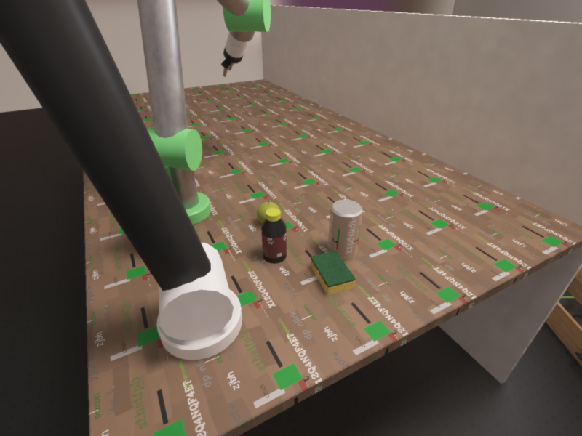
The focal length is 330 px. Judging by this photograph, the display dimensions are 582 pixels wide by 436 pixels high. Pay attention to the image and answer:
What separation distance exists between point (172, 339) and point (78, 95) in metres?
0.37

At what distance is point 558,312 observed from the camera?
1322 millimetres

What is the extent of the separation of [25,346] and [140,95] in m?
1.37

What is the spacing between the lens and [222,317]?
0.51 meters

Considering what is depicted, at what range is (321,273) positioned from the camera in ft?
2.14

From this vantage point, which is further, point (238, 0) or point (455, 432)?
point (455, 432)

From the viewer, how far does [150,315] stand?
1.976 ft

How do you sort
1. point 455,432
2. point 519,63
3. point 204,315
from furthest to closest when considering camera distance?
point 455,432
point 519,63
point 204,315

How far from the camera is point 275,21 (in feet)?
6.27

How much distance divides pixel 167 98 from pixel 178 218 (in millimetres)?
391

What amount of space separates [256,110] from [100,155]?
1405 millimetres

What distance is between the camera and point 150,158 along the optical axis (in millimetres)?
380

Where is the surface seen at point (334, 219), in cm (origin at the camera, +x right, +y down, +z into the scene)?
(8.9, 0.4, 67.5)

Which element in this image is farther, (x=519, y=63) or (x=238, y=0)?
(x=519, y=63)

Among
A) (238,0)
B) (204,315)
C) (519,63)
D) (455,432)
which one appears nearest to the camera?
(204,315)

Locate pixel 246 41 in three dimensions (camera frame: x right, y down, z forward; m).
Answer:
(-0.124, -0.498, 0.925)

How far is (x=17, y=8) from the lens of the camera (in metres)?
0.26

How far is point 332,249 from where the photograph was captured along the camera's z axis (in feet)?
2.36

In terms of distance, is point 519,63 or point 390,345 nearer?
point 390,345

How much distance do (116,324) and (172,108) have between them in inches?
17.69

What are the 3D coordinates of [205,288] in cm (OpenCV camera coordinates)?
(-12.2, 10.0, 46.9)

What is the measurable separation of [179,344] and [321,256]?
1.057 ft

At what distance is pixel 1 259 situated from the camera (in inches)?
68.37
